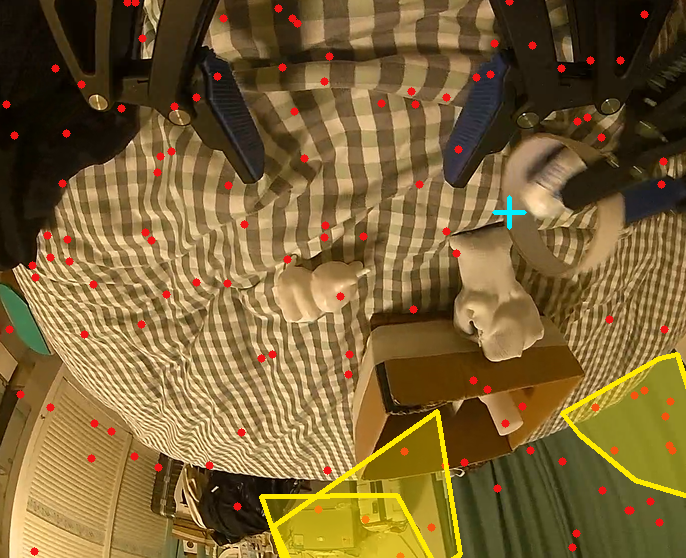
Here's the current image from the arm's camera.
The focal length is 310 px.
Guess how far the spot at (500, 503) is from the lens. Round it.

163 centimetres

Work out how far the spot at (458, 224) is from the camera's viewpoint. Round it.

23 centimetres

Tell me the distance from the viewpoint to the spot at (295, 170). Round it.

17 centimetres

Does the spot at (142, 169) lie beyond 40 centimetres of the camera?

nope

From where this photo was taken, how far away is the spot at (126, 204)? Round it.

19 centimetres

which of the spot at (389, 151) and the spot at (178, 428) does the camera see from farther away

the spot at (178, 428)

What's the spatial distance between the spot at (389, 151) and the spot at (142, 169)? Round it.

17 centimetres

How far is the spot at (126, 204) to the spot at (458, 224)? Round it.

26 centimetres

